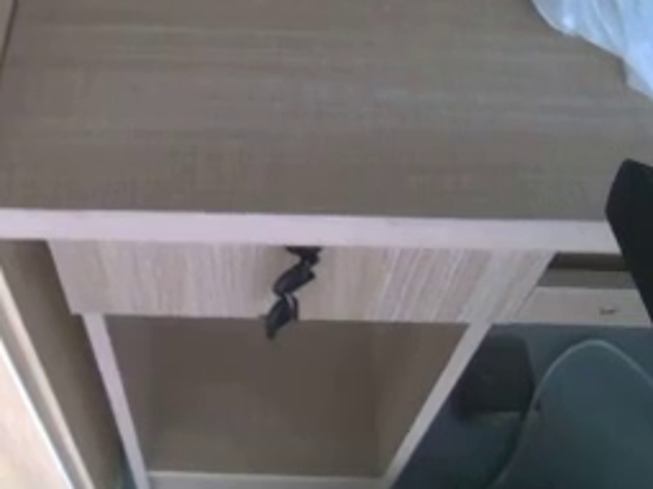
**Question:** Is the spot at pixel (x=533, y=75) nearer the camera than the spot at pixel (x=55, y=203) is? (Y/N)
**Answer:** N.

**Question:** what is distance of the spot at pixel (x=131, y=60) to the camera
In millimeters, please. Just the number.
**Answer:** 466

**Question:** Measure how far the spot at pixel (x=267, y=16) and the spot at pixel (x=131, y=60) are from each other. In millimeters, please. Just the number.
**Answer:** 86

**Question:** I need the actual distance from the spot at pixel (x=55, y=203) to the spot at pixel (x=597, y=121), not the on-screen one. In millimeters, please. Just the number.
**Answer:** 293

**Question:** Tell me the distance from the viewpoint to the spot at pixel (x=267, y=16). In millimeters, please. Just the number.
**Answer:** 497

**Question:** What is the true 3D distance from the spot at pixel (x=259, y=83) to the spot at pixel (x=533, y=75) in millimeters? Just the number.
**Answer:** 154

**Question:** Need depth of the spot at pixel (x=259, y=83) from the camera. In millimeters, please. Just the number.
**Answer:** 468

